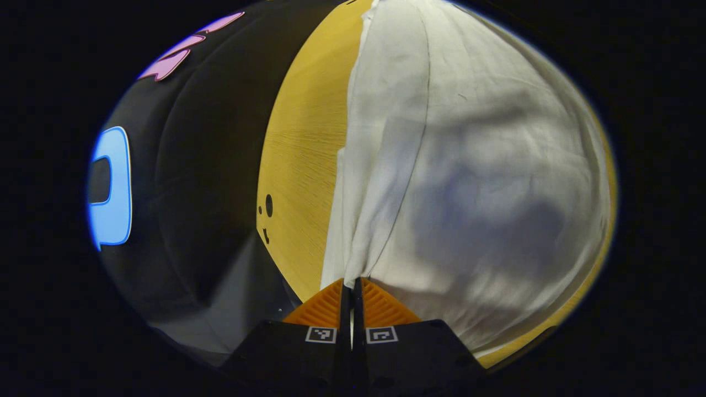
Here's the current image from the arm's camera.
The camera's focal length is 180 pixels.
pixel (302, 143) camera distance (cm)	25.5
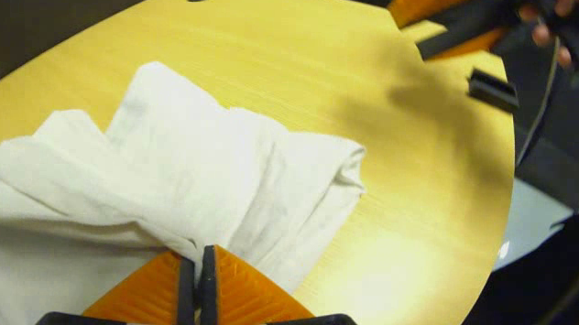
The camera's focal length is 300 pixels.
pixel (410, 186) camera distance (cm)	24.6
